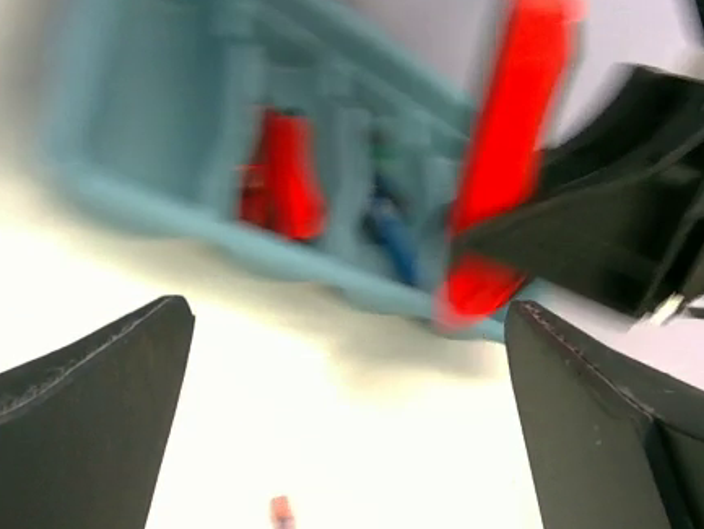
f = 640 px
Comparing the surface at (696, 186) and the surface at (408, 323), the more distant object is the surface at (408, 323).
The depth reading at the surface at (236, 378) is 19.1in.
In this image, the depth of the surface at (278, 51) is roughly 24.2in.
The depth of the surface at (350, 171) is 21.7in.
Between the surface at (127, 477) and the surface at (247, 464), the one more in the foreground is the surface at (127, 477).
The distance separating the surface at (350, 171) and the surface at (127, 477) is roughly 17.8in.
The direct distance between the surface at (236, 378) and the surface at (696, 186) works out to 13.7in.
